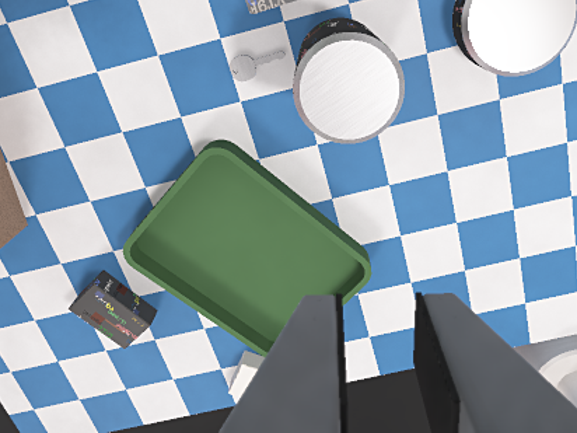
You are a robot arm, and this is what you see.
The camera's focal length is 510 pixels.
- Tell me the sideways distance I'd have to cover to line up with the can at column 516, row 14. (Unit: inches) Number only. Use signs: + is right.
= +4.9
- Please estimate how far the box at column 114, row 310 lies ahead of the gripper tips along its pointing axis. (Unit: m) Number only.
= 0.313
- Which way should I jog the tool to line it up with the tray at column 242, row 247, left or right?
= left
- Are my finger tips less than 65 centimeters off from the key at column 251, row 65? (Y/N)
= Y.
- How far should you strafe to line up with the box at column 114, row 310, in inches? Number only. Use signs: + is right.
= -8.1
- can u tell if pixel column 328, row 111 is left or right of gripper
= left
